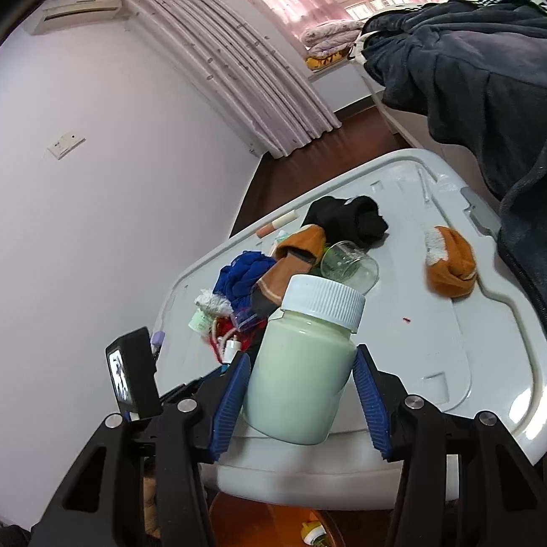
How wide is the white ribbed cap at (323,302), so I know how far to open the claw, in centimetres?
Roughly 1.6 centimetres.

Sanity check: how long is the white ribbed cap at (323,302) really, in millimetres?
Roughly 34 millimetres at its longest.

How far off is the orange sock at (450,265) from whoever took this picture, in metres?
0.177 metres or so.

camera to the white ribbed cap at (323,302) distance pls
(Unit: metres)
0.102 metres, roughly.

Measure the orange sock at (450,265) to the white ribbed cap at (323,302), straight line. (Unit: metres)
Straight line: 0.133 metres.

